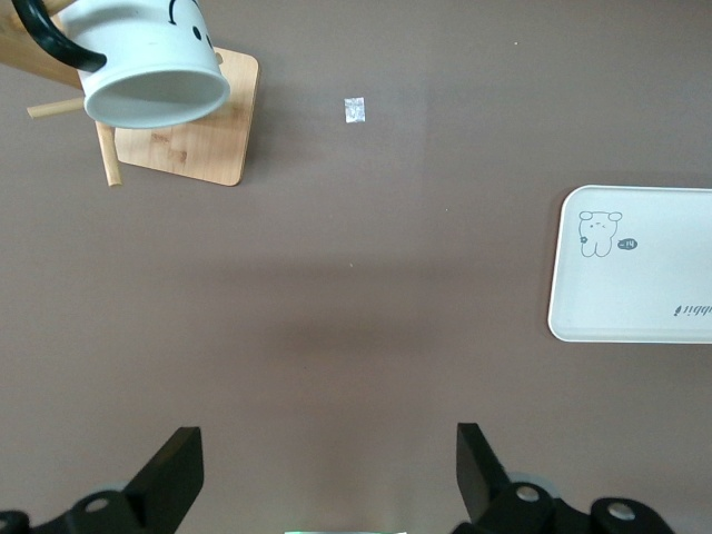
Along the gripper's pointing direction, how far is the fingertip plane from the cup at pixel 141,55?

4.3in

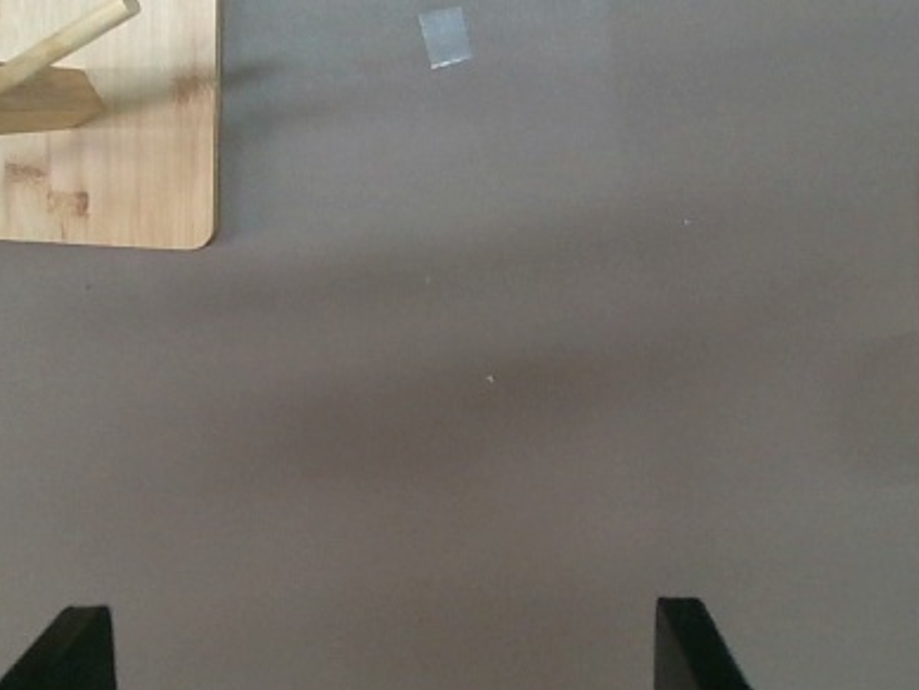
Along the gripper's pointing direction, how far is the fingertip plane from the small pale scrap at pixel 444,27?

14.2in

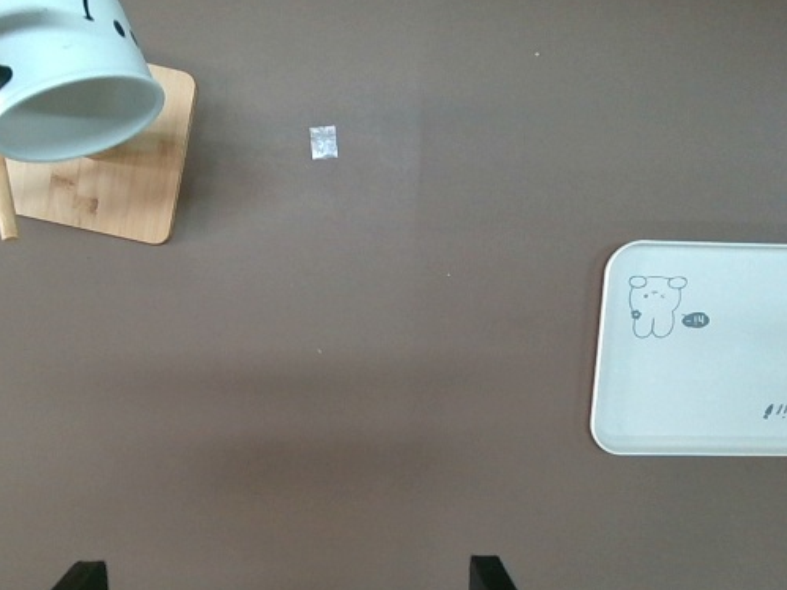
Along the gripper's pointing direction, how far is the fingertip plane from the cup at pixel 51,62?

5.5in

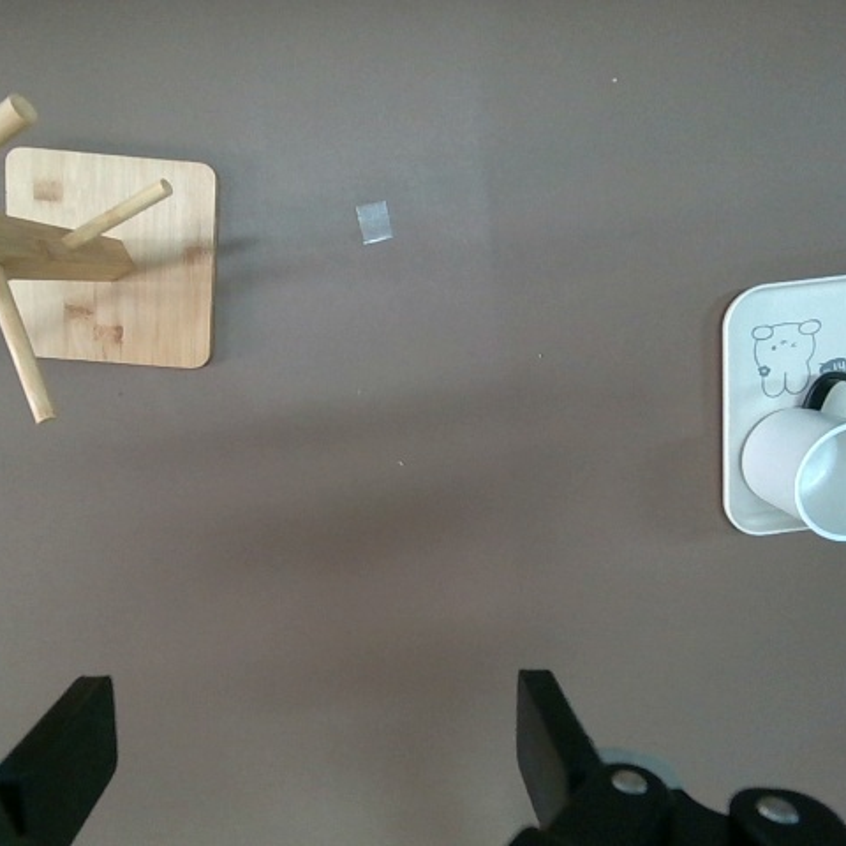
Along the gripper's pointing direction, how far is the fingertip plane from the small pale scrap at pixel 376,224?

15.6in

